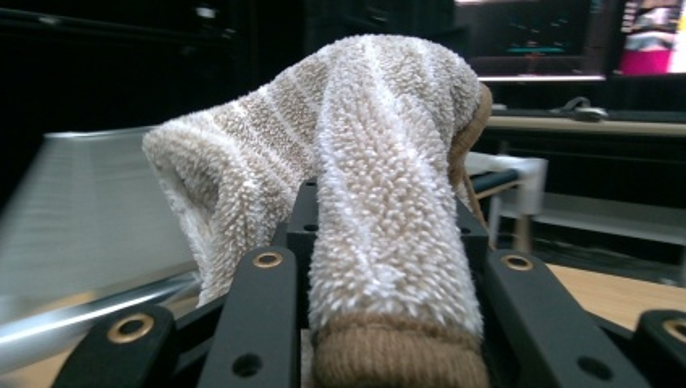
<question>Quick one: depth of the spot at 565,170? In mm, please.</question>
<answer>1649</answer>
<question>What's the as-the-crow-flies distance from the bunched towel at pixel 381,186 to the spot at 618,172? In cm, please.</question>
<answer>188</answer>
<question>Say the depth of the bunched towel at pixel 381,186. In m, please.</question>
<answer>0.08</answer>
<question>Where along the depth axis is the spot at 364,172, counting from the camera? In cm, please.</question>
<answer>8</answer>
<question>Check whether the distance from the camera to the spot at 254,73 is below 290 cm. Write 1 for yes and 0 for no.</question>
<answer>1</answer>
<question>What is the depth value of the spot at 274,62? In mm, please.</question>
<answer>1482</answer>
